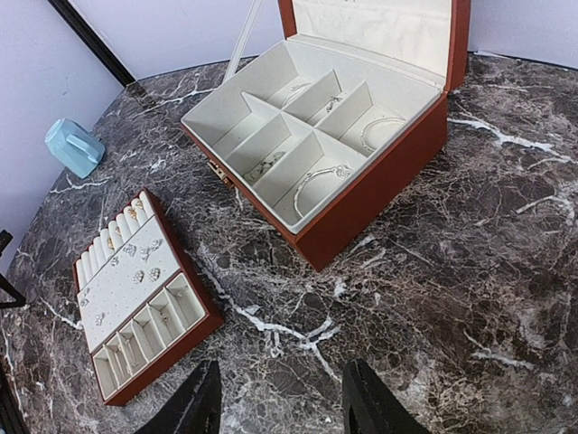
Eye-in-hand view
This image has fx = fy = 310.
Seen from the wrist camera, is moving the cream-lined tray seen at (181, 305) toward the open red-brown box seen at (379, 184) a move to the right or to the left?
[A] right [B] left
A
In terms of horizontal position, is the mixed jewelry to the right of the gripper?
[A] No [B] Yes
A
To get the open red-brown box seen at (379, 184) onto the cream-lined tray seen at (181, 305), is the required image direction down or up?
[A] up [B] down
B
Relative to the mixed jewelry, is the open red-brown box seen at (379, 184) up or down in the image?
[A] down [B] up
B
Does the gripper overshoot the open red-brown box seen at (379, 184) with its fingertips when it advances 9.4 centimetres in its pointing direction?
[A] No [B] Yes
A
